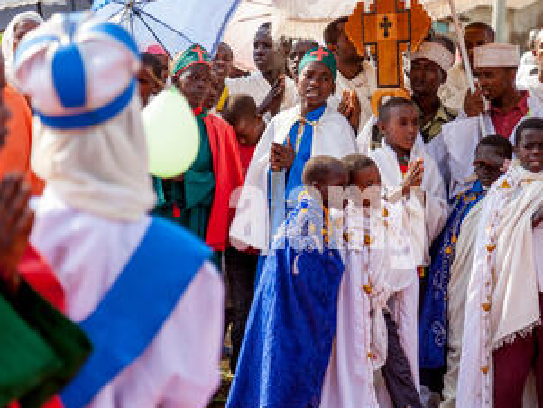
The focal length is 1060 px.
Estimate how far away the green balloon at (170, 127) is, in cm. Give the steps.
Edge pixels: (165, 89), (178, 176)
Real span: about 26.0 cm
Apparent span = sqrt((178 - 165)^2 + (176 - 89)^2) = 88 px
Depth = focal length * real span / apparent span = 1060 * 26.0 / 88 = 313.2 cm
